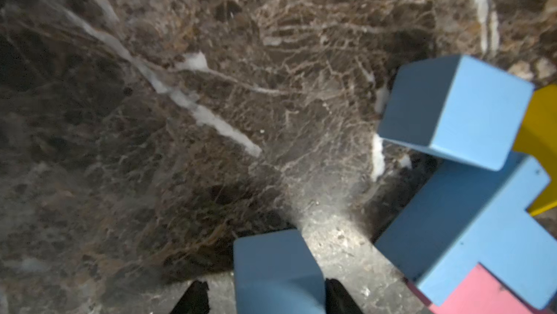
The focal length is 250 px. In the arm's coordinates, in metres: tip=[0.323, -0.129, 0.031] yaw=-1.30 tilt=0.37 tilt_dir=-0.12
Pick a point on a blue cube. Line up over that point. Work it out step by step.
Blue cube: at (277, 303)
Where the gripper would land: (261, 290)
Gap right in the picture ≈ 0.002 m
Gap up in the picture ≈ 0.009 m (measured in the arm's xy plane; from this camera angle, the point appears below the landing spot)
Picture right, in the arm's axes = (cos(yaw), sin(yaw)) = (cos(-1.30), sin(-1.30)) = (0.267, -0.964)
Picture up, in the arm's axes = (-sin(yaw), cos(yaw)) = (0.964, 0.267)
Move = gap right × picture right + gap up × picture up = 0.002 × (0.267, -0.964) + 0.009 × (0.964, 0.267) = (0.009, 0.000) m
Goal = tip + move = (0.323, -0.129) + (0.009, 0.000) = (0.332, -0.129) m
Length of the move = √(0.009² + 0.000²) = 0.009 m
Lined up before moving (within 0.02 m)? 0.009 < 0.02, so yes
